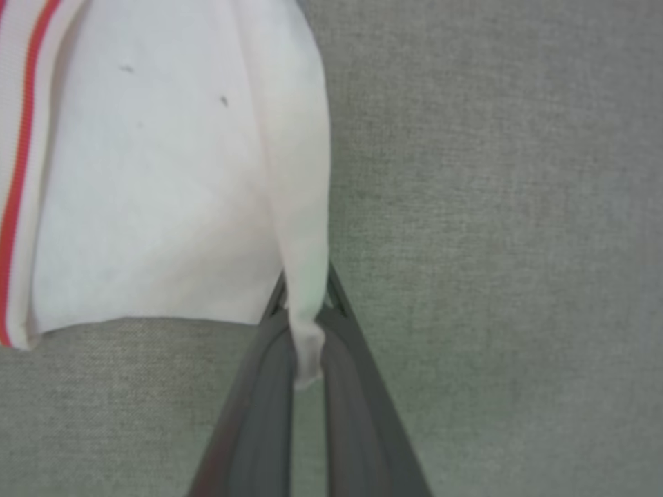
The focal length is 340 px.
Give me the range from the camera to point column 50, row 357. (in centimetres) 9.4
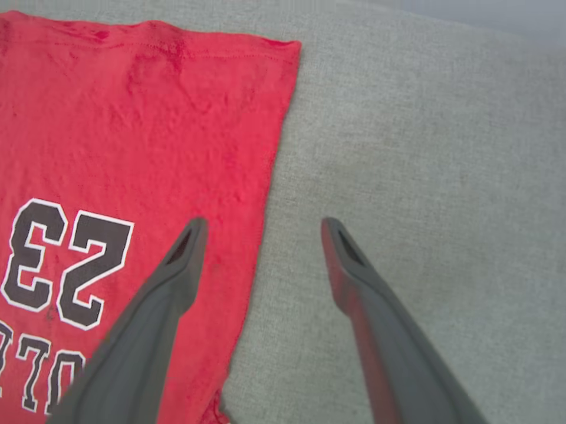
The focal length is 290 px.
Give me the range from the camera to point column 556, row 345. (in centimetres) 20.3
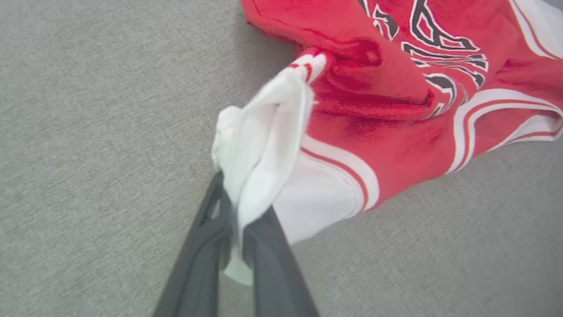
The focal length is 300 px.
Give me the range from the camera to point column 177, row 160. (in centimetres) 18.9
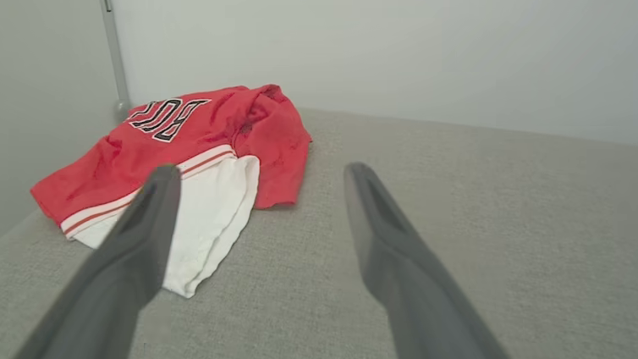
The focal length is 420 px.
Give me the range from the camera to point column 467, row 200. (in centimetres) 36.8
